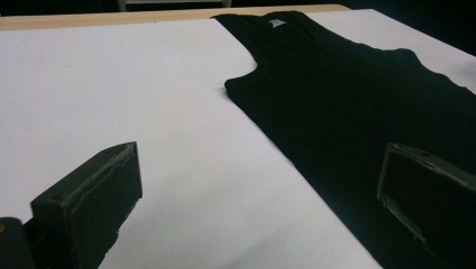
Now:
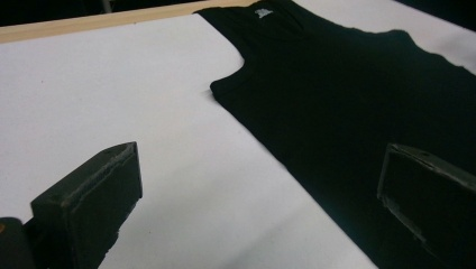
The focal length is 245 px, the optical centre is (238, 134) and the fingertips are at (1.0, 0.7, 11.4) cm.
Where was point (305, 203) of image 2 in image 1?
[313, 202]
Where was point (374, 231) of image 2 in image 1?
[378, 232]
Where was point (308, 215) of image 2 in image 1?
[315, 215]
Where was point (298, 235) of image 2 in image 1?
[304, 233]
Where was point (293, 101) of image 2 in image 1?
[303, 105]
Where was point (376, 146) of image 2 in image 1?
[379, 151]
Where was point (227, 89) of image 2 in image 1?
[241, 88]
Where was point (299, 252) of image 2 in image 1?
[304, 249]
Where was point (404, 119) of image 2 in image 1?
[407, 130]
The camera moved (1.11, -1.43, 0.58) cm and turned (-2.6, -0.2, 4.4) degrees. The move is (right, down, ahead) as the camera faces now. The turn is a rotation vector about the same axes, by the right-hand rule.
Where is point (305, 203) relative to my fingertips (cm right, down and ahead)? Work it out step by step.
Match in image 1: (313, 202)
Lens distortion: small
Corrected for the turn = (313, 202) rotated by (2.6, 0.2, -4.4) degrees = (318, 184)
Disparity in y = 184 - 203 = -19 px
Pixels from centre = 184 - 134 = 50 px
Depth = (focal length * move down - pixels from centre * move ahead) / disparity = (245 * (-1.43) - 50 * 0.58) / (-19) = (-350.35 - 29) / (-19) = -379.35 / (-19) = 20.0 cm
Right of the camera = (x - centre x) * depth / focal length = (305 - 238) * 20.0 / 245 = 5.5 cm
Down from the camera = (y - centre y) * depth / focal length = (203 - 134) * 20.0 / 245 = 5.6 cm
Offset = (right, down, depth) - fingertips = (5.5, 5.6, 20.0) - (1.0, 0.7, 11.4) = (4.5, 4.9, 8.6) cm
Between the fingers? no
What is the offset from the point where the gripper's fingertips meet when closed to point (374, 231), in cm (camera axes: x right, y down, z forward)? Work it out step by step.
Match in image 1: (378, 232)
Lens distortion: small
Corrected for the turn = (378, 232) rotated by (2.6, 0.2, -4.4) degrees = (383, 209)
Disparity in y = 209 - 231 = -22 px
Pixels from centre = 209 - 134 = 75 px
Depth = (focal length * move down - pixels from centre * move ahead) / disparity = (245 * (-1.43) - 75 * 0.58) / (-22) = (-350.35 - 43.5) / (-22) = -393.85 / (-22) = 17.9 cm
Right of the camera: about 10.1 cm
Down from the camera: about 7.2 cm
Offset = (right, down, depth) - fingertips = (10.1, 7.2, 17.9) - (1.0, 0.7, 11.4) = (9.1, 6.5, 6.5) cm
Between the fingers? no
